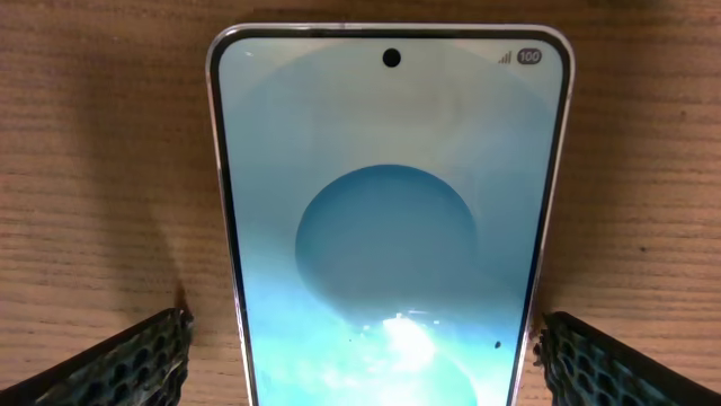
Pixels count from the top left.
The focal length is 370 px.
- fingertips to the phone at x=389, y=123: 0.055 meters
